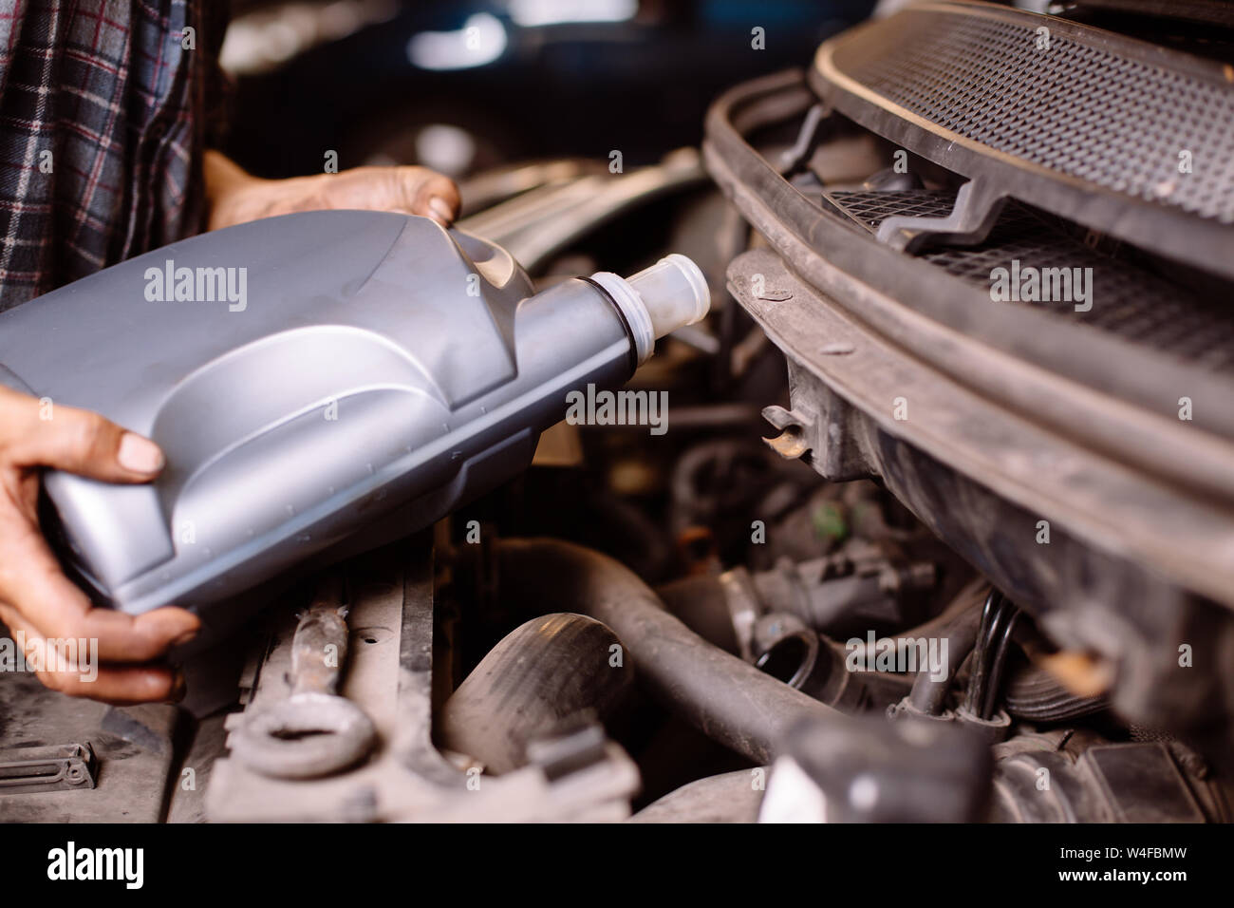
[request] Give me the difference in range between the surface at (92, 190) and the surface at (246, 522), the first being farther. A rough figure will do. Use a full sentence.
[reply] Taking the surface at (246, 522) as the reference, the surface at (92, 190) is farther away by 185 mm.
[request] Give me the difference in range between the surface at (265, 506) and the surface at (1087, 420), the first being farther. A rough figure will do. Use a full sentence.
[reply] Taking the surface at (1087, 420) as the reference, the surface at (265, 506) is farther away by 80 mm.
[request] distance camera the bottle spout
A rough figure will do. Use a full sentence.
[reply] Along the camera's viewing axis, the bottle spout is 703 mm out.
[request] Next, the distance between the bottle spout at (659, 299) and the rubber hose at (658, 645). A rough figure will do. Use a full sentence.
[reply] distance from the bottle spout at (659, 299) to the rubber hose at (658, 645) is roughly 199 mm
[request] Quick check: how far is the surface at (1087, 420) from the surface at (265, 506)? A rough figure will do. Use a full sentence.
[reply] The distance from the surface at (1087, 420) to the surface at (265, 506) is 353 mm.
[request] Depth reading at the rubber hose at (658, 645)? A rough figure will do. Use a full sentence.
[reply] Seen from the camera, the rubber hose at (658, 645) lies at a depth of 771 mm.
